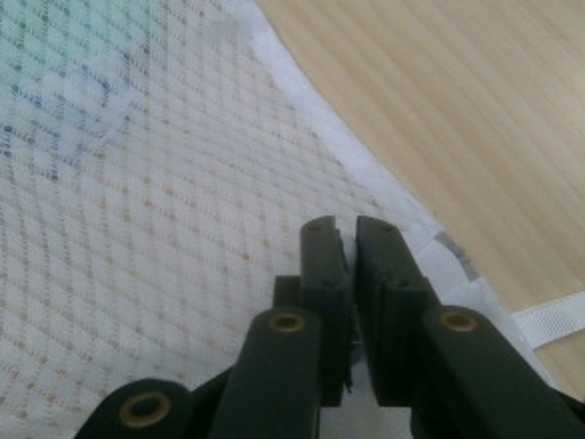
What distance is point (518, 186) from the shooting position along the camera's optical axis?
0.150 metres

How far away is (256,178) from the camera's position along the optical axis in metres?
0.145

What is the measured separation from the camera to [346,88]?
0.161 m

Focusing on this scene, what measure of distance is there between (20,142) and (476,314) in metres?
0.150

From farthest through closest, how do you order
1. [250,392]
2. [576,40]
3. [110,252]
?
[576,40], [110,252], [250,392]

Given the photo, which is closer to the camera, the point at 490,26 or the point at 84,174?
the point at 84,174

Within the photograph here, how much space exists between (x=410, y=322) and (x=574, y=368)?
90mm

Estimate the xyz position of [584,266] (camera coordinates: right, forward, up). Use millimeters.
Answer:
(97, 140, -16)

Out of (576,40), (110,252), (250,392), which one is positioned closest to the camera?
(250,392)

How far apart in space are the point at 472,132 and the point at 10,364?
0.549ft

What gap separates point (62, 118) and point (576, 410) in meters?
0.159

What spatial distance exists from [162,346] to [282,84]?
0.098 meters

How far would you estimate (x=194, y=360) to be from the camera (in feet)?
0.411

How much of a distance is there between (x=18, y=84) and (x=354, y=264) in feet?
0.422

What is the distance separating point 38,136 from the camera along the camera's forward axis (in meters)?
0.148

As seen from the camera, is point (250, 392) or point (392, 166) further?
point (392, 166)

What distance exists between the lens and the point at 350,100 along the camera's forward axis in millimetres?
159

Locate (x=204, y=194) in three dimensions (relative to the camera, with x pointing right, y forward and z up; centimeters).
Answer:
(-2.9, 14.4, 0.8)

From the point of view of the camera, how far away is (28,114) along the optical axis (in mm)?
147

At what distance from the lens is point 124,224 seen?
0.461ft

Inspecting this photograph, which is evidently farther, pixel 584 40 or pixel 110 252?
pixel 584 40

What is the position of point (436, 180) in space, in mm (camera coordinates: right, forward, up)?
(50, 150, 14)

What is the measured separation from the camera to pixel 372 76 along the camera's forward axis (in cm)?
16.3
